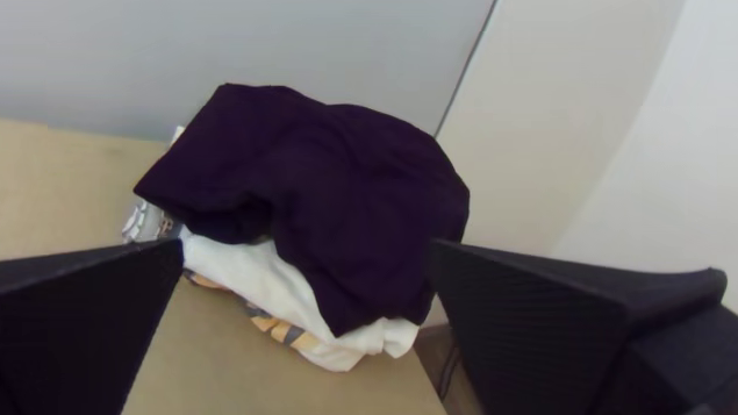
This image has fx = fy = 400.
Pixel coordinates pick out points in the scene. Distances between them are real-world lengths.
Straight-line distance, the spot at <582, 23> to the spot at <142, 341>: forty-one inches.
Along the optical axis, the spot at <379, 94> is offset behind the spot at <262, 52> by six inches.
The spot at <582, 257> appears at a camera distance of fifty-six inches.
Between the spot at <209, 4> and the spot at <582, 23>, the one more in the foreground is the spot at <209, 4>.
The spot at <209, 4> lies at a distance from the spot at <473, 217> of about thirty-four inches.
